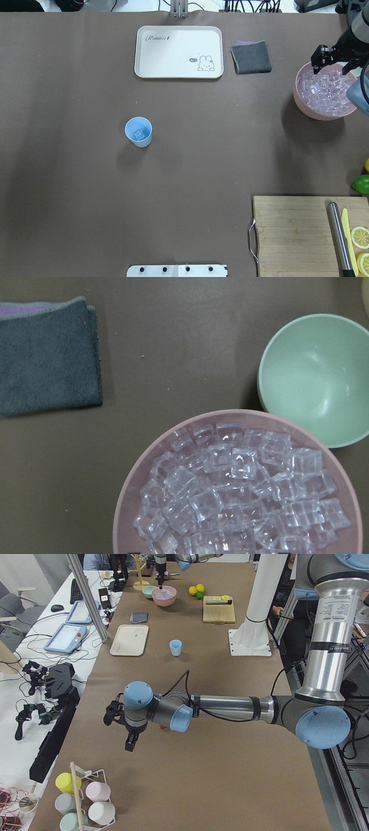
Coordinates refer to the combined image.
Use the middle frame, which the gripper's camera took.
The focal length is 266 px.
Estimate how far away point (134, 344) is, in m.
0.319
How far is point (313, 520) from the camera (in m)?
0.234
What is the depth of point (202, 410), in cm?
31.6
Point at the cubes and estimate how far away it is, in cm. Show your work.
Location: (230, 496)
Opposite edges: (140, 488), (336, 488)
Size in the image = 336 - 140 = 196 px
Physical size ≈ 17.0 cm
Distance = focal length · physical size / size in the image = 266 · 17.0 / 196 = 23.1 cm
